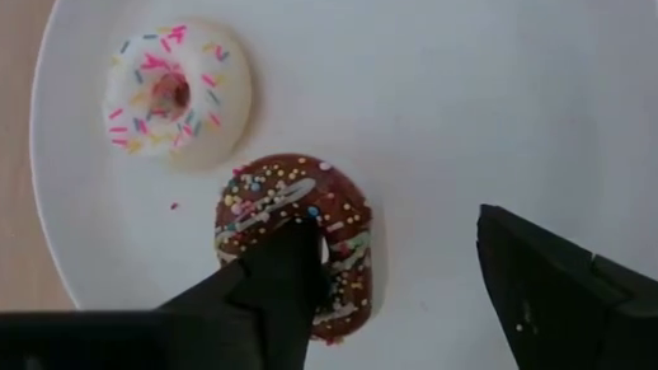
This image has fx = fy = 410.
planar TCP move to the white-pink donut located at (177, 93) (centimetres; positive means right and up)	[-7.4, 2.3]
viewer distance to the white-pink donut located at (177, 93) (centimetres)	14.4
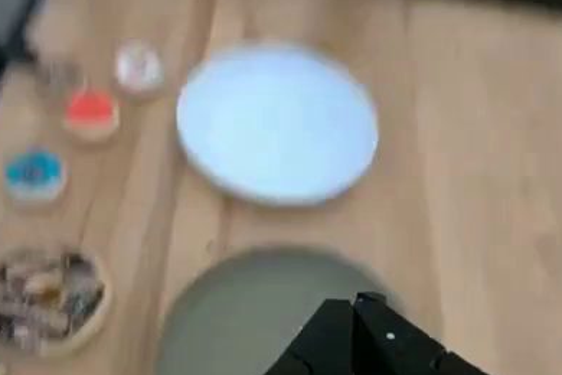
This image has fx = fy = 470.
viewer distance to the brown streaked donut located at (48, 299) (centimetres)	31.8
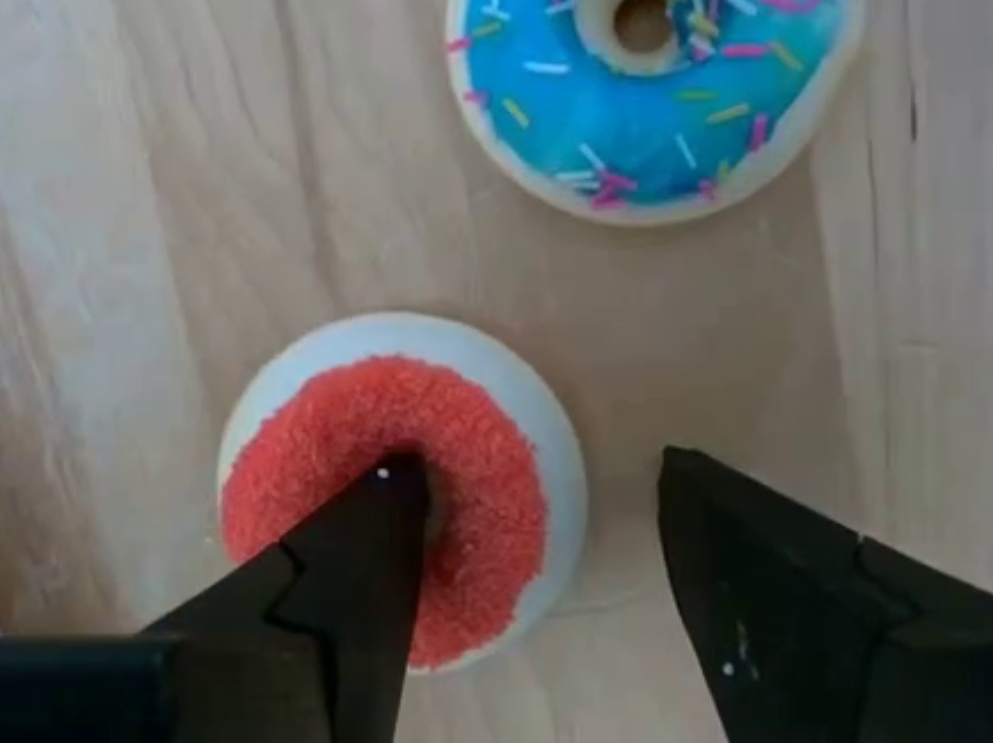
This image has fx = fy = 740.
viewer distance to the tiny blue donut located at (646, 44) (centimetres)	9.5
